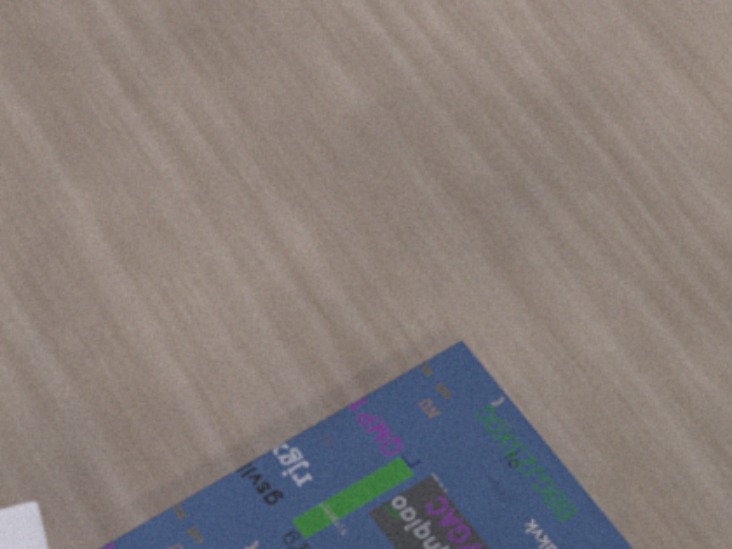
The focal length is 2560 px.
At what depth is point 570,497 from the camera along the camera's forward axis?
49.1 centimetres

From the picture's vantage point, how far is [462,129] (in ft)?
1.888

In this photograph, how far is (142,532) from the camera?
48.7 cm

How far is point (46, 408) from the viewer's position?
1.754 feet

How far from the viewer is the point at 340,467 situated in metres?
0.495

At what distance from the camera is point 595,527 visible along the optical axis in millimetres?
488

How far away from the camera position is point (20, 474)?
526 millimetres
